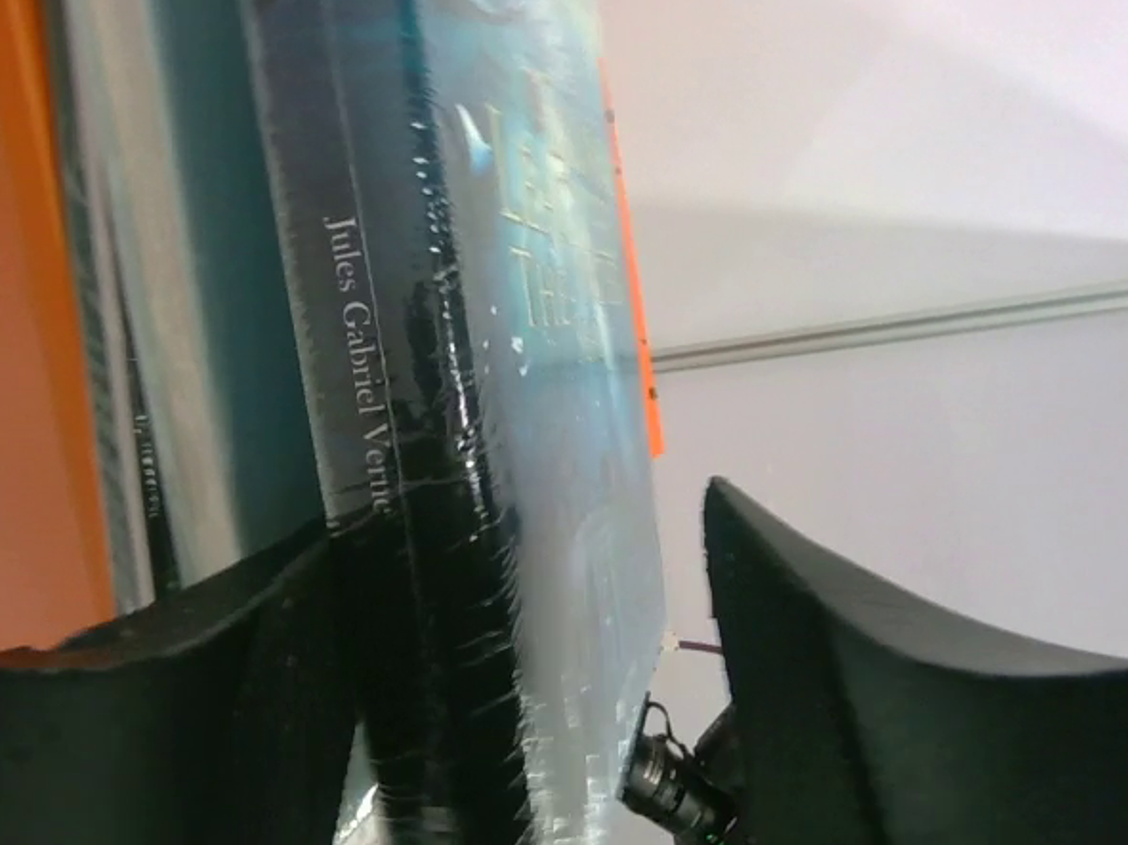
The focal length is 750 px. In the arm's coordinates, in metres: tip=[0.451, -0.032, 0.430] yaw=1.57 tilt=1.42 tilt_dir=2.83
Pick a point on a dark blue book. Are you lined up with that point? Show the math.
Dark blue book: at (426, 67)
Spot straight below the gripper: (541, 489)
Error right in the image ≈ -0.066 m
Error up in the image ≈ 0.043 m
Image right, in the arm's axes = (cos(yaw), sin(yaw)) = (cos(1.57), sin(1.57)) = (0.001, 1.000)
Image up, in the arm's axes = (-sin(yaw), cos(yaw)) = (-1.000, 0.001)
Move = error right × image right + error up × image up = -0.066 × (0.001, 1.000) + 0.043 × (-1.000, 0.001) = (-0.043, -0.066) m
New position = tip + move = (0.451, -0.032) + (-0.043, -0.066) = (0.408, -0.098) m
Length of the move = √((-0.043)² + (-0.066)²) = 0.079 m
Lined up (within 0.02 m)? 0.079 ≥ 0.02, so no
